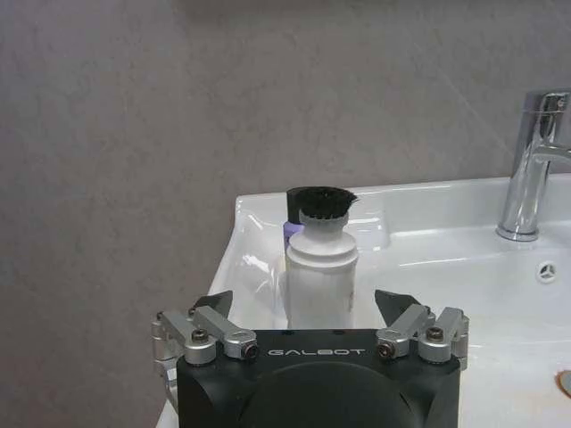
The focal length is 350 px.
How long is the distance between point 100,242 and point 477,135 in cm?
60.6

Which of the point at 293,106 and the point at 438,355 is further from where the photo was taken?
the point at 293,106

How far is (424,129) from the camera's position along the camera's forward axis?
51.3cm

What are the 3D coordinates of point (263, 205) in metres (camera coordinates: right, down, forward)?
(-0.034, -0.020, 0.513)

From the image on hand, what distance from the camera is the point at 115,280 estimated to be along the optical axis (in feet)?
1.90

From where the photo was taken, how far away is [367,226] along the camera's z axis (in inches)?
19.83

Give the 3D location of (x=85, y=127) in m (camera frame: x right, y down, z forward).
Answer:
(-0.292, -0.134, 0.502)

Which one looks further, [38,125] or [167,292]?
[167,292]

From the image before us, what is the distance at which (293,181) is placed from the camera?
20.98 inches

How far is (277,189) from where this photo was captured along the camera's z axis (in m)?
0.54

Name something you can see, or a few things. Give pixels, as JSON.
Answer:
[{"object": "white bottle", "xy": [318, 281]}]

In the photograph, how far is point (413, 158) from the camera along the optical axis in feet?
1.73

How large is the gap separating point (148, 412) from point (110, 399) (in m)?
0.08

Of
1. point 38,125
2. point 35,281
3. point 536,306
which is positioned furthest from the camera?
point 35,281

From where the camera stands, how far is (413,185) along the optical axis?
0.52m

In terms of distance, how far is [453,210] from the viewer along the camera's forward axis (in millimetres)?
521

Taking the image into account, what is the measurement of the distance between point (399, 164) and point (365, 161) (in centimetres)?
5.2

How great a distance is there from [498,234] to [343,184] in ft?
0.76
